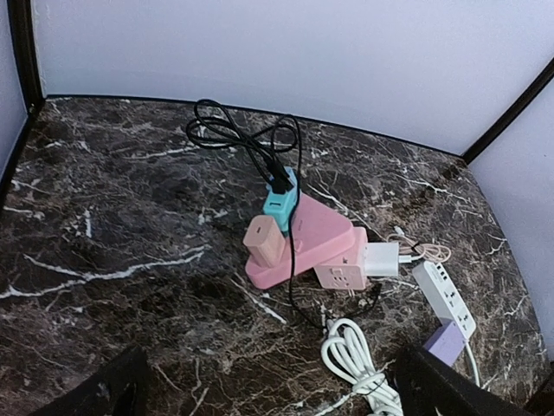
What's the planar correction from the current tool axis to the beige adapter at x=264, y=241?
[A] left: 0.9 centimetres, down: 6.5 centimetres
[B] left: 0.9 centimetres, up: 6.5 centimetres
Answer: A
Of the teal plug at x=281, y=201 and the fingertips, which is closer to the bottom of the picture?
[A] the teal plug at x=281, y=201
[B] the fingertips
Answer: B
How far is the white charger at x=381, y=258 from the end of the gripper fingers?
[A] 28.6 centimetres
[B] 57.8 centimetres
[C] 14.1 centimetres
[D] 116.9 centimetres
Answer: A
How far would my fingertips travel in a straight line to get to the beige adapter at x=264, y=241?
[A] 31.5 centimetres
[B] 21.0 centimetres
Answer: B
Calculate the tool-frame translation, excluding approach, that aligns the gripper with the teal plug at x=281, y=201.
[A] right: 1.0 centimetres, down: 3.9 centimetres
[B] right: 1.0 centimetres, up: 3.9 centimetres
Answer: A
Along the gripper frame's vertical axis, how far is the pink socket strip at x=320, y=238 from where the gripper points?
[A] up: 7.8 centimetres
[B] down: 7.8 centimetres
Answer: B
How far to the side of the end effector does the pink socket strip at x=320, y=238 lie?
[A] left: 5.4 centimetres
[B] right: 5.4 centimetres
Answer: B
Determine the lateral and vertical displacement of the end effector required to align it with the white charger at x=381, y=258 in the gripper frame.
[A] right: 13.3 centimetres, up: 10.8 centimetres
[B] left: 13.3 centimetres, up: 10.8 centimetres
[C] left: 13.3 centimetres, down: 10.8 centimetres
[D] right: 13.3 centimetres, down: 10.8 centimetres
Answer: D
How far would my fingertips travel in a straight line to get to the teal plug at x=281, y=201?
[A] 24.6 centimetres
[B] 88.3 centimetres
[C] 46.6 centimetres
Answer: A
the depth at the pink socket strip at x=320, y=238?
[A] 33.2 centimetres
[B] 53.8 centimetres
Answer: A
